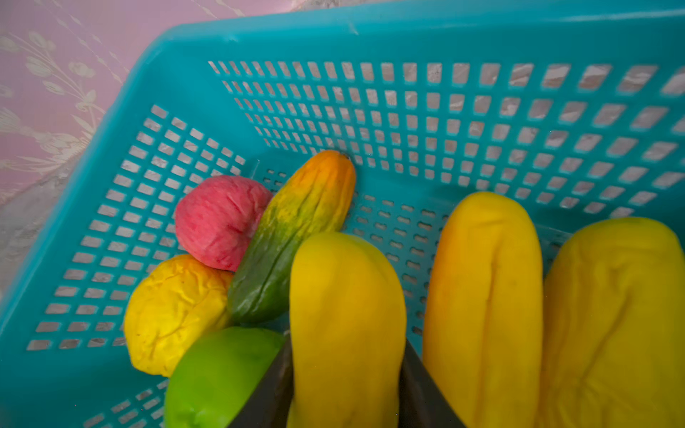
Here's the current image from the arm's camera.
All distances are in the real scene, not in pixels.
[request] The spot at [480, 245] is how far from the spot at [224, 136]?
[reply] About 8.5in
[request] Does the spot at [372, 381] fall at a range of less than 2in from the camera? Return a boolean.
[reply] False
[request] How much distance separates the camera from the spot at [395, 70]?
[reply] About 4.4in
